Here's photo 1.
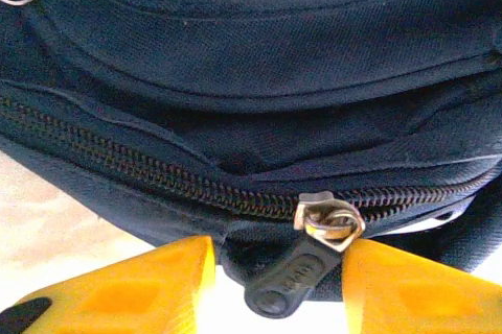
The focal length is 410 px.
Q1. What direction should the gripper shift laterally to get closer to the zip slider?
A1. Right

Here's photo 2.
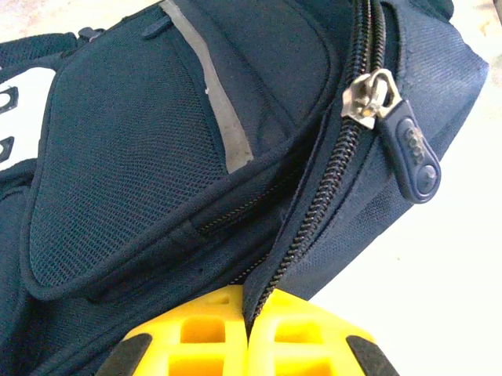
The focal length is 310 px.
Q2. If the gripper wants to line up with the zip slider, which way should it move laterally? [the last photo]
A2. Right

